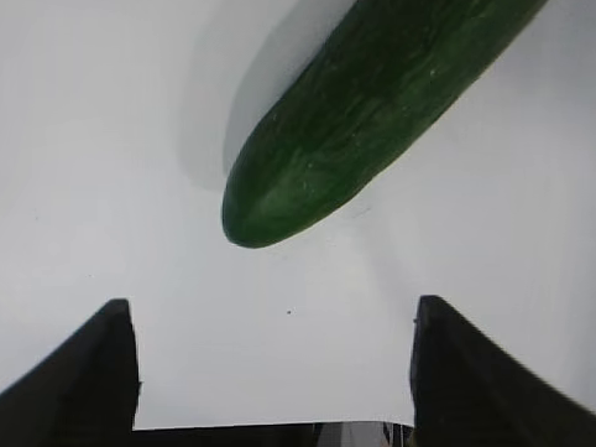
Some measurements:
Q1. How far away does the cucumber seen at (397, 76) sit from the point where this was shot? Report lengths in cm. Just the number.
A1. 15.4

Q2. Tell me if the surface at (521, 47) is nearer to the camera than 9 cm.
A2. No

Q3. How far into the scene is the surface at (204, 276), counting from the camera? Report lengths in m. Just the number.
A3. 0.248

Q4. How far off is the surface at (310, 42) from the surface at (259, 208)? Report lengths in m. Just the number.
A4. 0.058

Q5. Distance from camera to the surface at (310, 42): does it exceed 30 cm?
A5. No

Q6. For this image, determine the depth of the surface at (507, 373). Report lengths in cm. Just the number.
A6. 9.1

